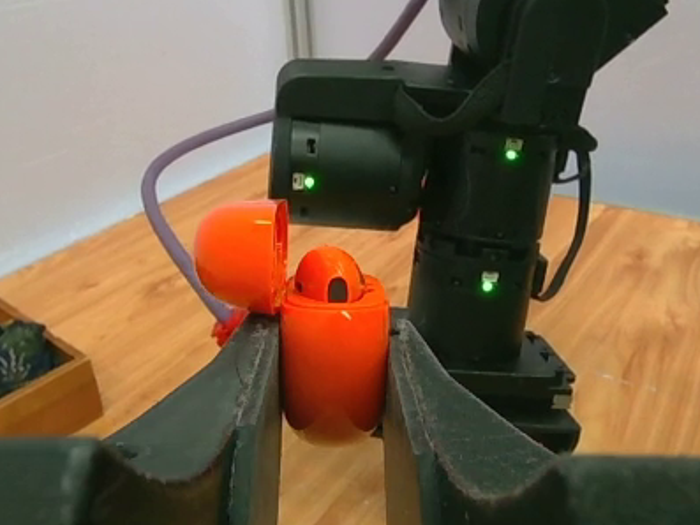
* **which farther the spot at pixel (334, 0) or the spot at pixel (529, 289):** the spot at pixel (334, 0)
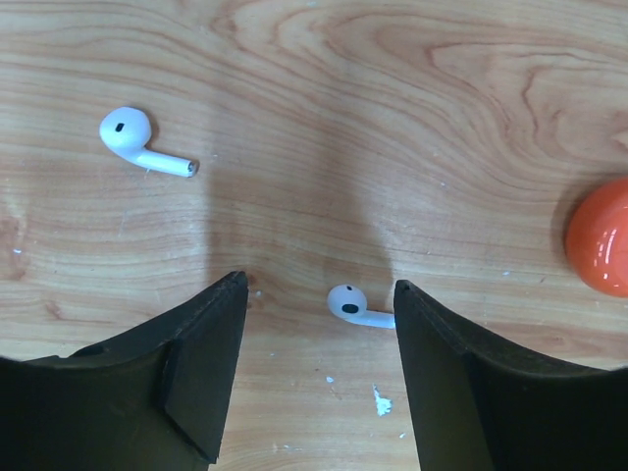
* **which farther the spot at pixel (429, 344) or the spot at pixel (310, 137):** the spot at pixel (310, 137)
